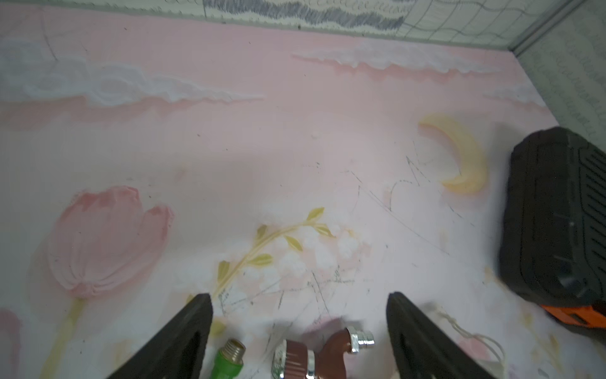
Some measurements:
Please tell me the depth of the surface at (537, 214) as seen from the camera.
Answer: Around 0.299 m.
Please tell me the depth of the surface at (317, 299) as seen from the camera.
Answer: Around 0.251 m.
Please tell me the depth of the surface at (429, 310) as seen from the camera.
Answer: Around 0.274 m.
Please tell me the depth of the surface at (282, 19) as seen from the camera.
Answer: Around 0.420 m.
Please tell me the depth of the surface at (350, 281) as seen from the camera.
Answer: Around 0.266 m.
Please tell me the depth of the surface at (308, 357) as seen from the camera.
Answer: Around 0.210 m.
